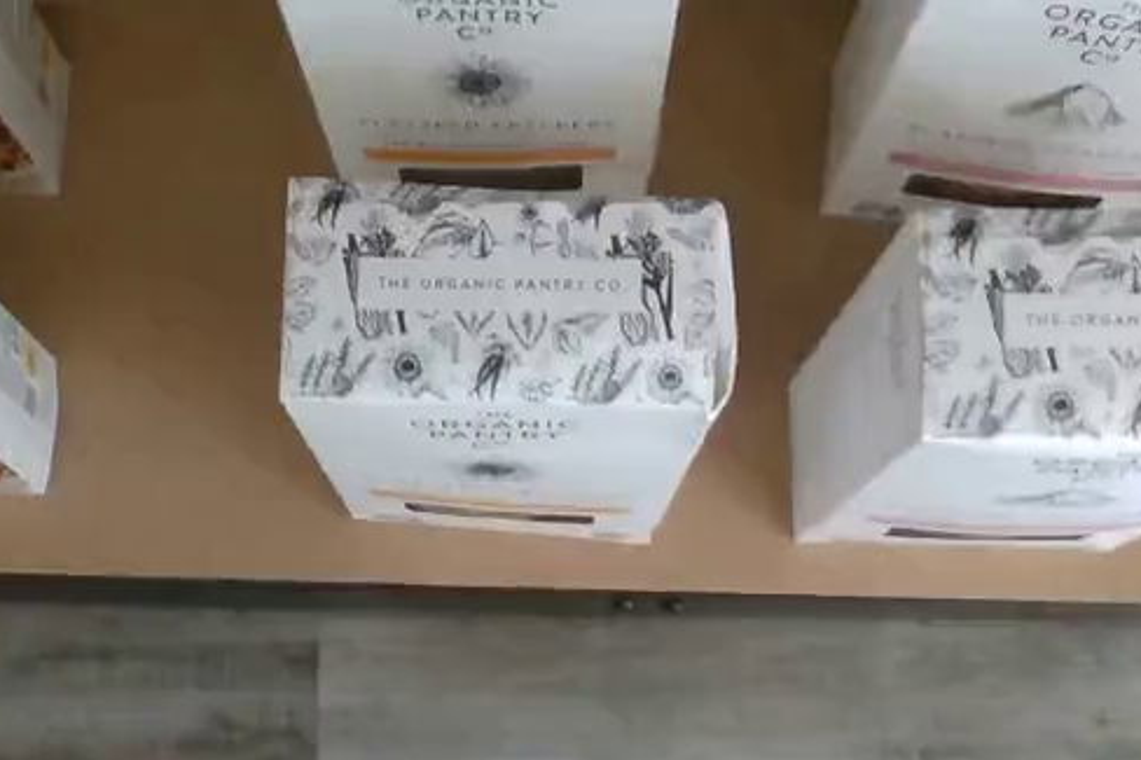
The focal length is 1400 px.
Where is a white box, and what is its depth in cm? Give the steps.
Position in the image: (506, 363)
Edge pixels: (283, 350), (733, 375)
Apparent size = sqrt((733 - 283)**2 + (375 - 350)**2) = 451 px
Physical size ~ 12.3 cm
Distance = focal length * physical size / apparent size = 1400 * 12.3 / 451 = 38.2 cm
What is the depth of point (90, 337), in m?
0.578
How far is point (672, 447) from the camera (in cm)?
41.6
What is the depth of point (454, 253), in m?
0.383
